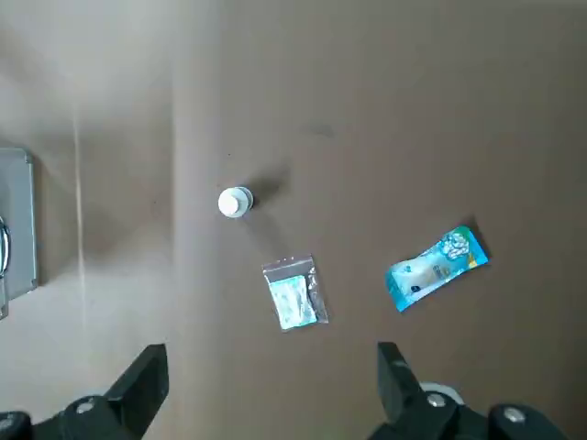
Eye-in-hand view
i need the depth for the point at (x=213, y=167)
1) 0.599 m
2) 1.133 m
1
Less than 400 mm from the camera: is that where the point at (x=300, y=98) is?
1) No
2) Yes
1
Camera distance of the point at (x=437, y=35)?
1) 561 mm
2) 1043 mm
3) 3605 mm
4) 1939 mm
1
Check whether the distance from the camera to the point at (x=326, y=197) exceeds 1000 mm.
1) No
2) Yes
1
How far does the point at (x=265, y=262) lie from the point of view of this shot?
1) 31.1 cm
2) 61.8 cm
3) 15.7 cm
2
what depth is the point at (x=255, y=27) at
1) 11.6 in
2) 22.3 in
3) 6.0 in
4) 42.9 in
2
